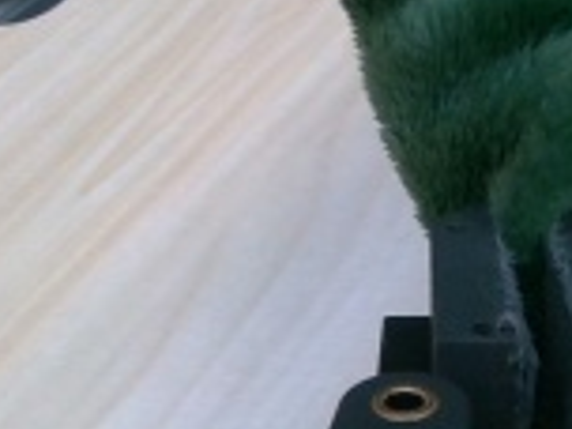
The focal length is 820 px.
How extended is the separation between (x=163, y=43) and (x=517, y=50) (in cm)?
22.4

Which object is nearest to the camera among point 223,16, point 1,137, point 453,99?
point 453,99

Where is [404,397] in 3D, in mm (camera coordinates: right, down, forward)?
(11, 16, 72)

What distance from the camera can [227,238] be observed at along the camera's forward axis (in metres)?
0.258

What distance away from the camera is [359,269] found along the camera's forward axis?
24.6cm

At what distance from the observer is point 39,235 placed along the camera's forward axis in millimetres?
267

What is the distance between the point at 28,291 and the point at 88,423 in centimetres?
4.8

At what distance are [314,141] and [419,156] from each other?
16.4 cm

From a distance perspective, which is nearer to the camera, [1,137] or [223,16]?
[1,137]

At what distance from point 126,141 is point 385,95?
180 mm

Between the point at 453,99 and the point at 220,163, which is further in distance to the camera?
the point at 220,163

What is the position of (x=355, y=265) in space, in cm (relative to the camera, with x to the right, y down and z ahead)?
(2.2, 1.5, 24.8)

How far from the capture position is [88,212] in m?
0.270

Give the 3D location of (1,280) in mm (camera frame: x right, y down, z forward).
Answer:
(-81, 19, 259)

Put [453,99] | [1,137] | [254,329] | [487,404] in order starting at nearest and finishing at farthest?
[487,404] → [453,99] → [254,329] → [1,137]

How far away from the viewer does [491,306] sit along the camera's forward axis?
80mm

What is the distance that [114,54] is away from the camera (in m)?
0.310

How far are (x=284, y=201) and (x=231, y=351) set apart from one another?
0.053 meters

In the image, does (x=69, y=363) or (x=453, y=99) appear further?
(x=69, y=363)

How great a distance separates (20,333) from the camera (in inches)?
9.75

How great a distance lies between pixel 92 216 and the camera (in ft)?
0.883

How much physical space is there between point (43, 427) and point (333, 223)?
0.098 meters

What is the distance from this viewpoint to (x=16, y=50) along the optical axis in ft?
1.038
